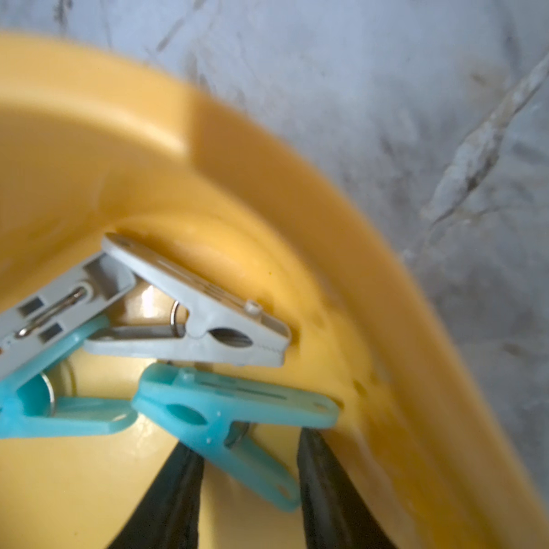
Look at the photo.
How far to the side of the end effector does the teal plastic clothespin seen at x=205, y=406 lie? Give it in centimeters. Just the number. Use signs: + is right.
-1.4
